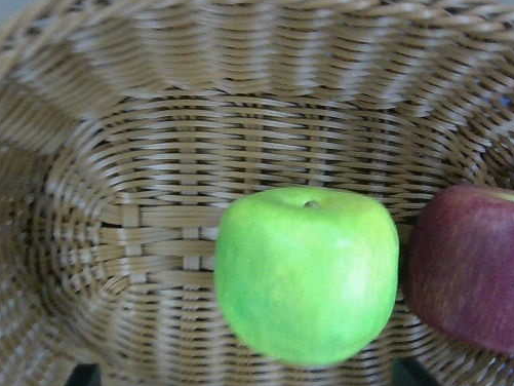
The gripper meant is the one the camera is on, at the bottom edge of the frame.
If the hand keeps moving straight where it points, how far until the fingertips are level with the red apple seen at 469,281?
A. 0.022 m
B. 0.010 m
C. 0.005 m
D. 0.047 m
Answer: D.
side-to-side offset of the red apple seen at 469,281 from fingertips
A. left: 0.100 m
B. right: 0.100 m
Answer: B.
